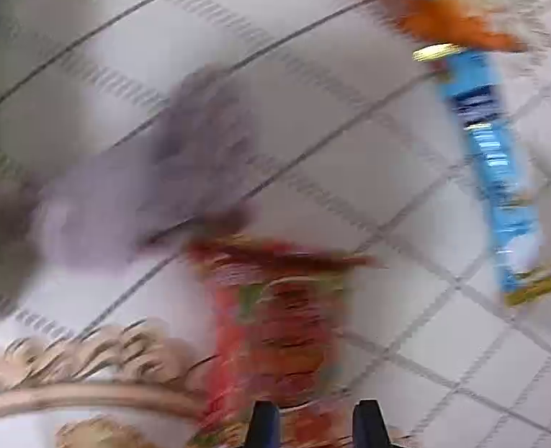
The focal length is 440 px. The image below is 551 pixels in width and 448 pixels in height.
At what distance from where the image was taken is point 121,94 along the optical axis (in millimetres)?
185

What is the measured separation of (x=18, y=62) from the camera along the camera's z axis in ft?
0.56

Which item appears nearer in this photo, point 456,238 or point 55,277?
point 55,277

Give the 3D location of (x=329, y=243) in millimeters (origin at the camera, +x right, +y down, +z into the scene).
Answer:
(26, 9, 212)

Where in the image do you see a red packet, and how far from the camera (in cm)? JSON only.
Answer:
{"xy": [287, 325], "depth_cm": 18.2}

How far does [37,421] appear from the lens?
167 millimetres

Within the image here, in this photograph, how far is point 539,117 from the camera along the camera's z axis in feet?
0.86

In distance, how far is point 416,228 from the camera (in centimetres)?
22.7

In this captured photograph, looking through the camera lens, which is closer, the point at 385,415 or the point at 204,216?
the point at 204,216

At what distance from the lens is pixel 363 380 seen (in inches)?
8.49

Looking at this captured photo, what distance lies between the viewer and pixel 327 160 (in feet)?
0.70

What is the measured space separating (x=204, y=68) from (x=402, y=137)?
10.7cm

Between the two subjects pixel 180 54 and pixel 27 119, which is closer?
pixel 27 119

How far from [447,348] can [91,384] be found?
0.628 feet

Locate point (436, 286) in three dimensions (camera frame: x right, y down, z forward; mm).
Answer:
(88, 33, 231)

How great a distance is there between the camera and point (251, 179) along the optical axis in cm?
20.2

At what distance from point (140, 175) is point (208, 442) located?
127 mm

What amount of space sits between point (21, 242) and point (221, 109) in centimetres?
10.6
